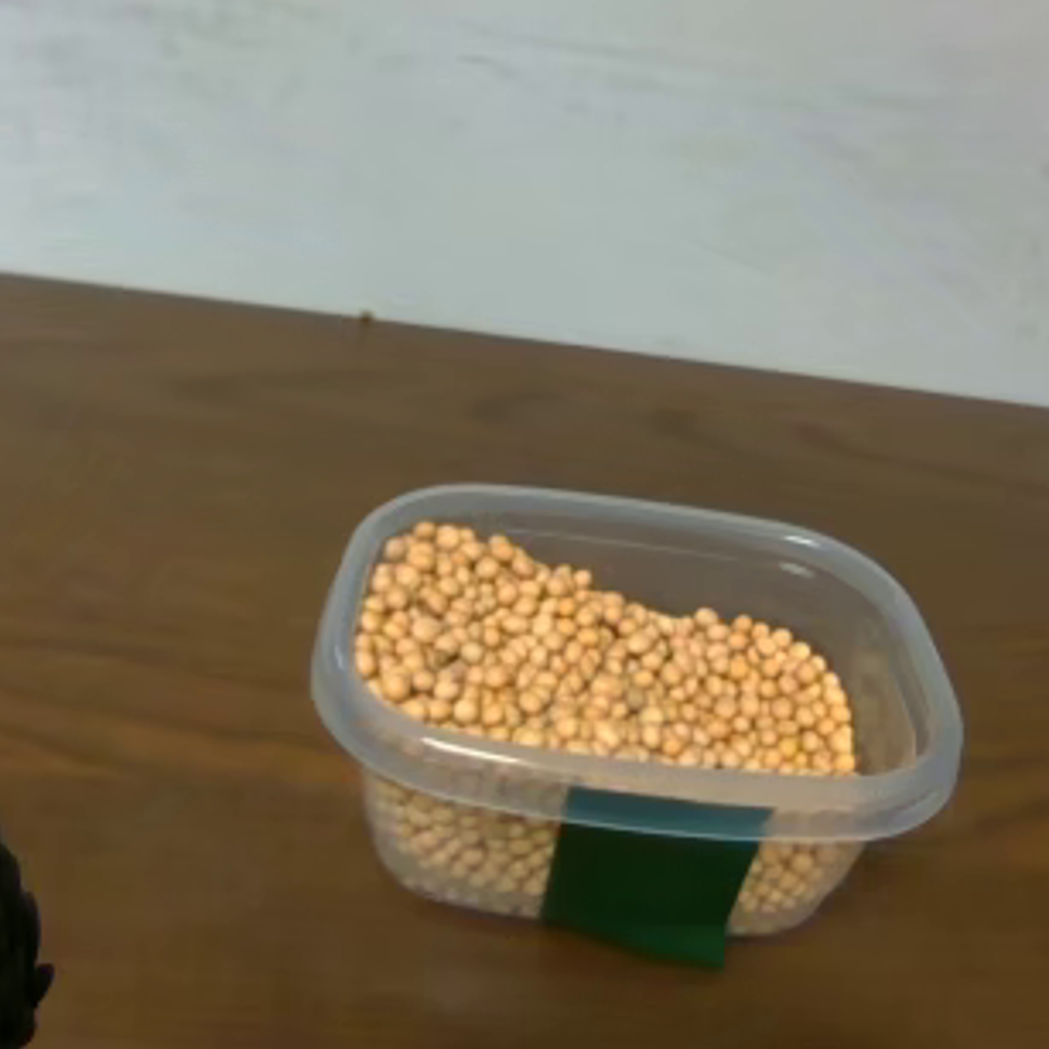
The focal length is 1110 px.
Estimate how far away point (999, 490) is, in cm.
53.8
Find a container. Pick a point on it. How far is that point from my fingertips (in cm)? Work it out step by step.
Where the fingertips would meet: pixel (547, 924), depth ≈ 9.5 cm
Container: pixel (473, 797), depth ≈ 24.0 cm
Ahead = object depth − fingertip depth = 24.0 − 9.5 = 14.5 cm
Right of the fingertips ≈ -1.6 cm
Down from the fingertips ≈ 2.6 cm
Total distance = √(ahead² + right² + down²) = √(14.5² + (-1.6)² + 2.6²) = 14.8 cm
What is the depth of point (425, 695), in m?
0.257
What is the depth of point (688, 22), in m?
0.532
